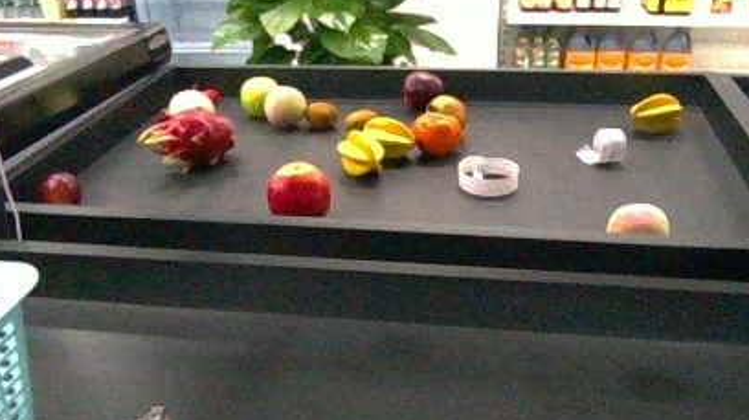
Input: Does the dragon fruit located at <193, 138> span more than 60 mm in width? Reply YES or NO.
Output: YES
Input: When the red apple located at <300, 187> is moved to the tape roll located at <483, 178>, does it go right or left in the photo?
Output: right
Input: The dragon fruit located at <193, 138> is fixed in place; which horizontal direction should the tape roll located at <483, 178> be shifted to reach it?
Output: left
